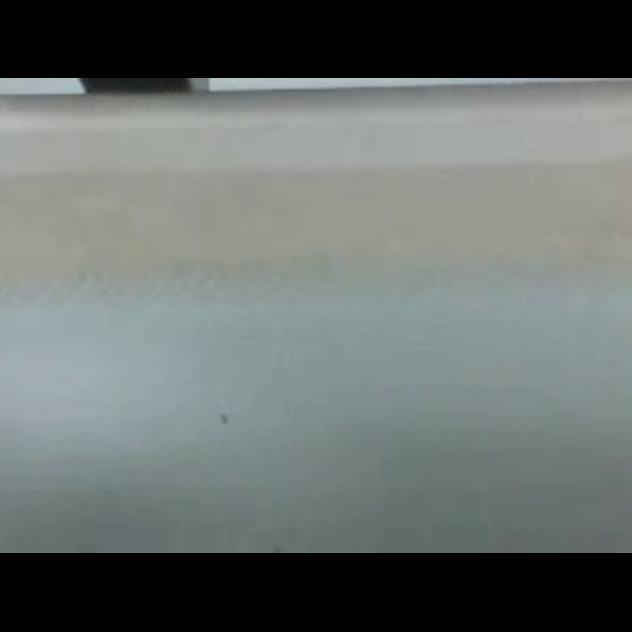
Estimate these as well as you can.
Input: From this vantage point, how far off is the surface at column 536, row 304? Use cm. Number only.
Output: 36
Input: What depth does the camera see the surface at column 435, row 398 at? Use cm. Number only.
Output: 37
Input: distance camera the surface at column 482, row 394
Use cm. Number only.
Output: 37
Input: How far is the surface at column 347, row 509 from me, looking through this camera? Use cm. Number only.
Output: 38
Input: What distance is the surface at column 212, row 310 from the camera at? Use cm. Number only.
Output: 37
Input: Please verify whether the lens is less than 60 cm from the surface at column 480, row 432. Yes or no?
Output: Yes
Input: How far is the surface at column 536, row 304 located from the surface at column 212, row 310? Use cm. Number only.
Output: 9
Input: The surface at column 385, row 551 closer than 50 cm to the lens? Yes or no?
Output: Yes
